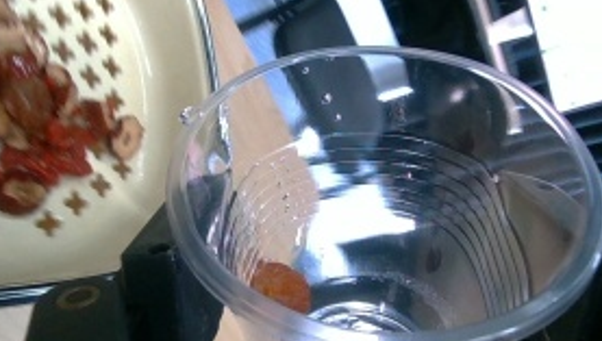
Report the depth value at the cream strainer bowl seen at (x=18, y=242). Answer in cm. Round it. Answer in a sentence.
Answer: Relative to the camera, the cream strainer bowl seen at (x=18, y=242) sits at a depth of 13 cm.
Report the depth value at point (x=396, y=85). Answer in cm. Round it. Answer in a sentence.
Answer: Relative to the camera, point (x=396, y=85) sits at a depth of 13 cm.
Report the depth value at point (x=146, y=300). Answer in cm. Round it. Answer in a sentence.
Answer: Relative to the camera, point (x=146, y=300) sits at a depth of 8 cm.
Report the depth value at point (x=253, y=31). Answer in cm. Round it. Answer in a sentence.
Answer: Relative to the camera, point (x=253, y=31) sits at a depth of 97 cm.
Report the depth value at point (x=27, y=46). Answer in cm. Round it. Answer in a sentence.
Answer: Relative to the camera, point (x=27, y=46) sits at a depth of 13 cm.
